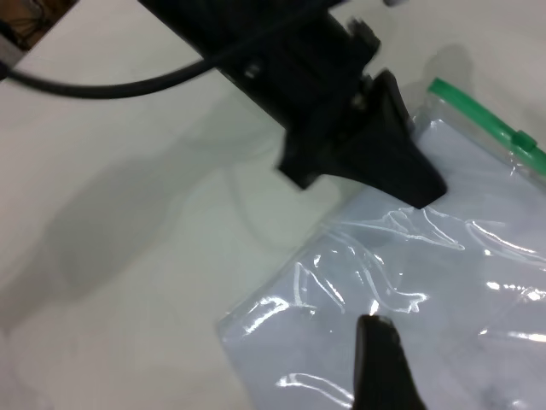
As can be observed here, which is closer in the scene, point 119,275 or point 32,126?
point 119,275

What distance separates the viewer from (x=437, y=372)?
11.63 inches

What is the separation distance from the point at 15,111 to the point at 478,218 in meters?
0.537

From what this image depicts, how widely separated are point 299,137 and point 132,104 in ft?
1.024

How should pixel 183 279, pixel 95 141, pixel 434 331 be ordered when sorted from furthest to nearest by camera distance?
1. pixel 95 141
2. pixel 183 279
3. pixel 434 331

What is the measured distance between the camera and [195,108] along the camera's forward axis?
0.481 m

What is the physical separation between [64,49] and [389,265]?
1.608 ft

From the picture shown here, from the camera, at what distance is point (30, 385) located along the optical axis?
43.7 cm

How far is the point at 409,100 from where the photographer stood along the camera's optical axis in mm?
380

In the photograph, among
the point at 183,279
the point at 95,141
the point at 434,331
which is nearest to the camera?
the point at 434,331

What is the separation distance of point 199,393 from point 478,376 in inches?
7.20

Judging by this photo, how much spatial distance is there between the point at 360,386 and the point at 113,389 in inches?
13.73

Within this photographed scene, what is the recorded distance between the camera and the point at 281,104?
25.2 centimetres

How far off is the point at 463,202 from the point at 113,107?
1.200ft

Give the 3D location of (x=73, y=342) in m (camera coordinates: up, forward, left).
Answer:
(-0.111, 0.434, 0.161)

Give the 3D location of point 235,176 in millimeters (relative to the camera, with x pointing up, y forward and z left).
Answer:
(27, 427, 27)

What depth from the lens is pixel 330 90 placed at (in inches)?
9.74

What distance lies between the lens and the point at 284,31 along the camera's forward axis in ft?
0.744

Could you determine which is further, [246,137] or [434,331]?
[246,137]

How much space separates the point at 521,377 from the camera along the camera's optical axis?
275 millimetres

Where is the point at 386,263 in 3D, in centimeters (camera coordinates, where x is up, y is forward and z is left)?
(-3.5, 33.5, -7.6)

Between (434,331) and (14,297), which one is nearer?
(434,331)

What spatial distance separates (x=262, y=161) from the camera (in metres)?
0.420
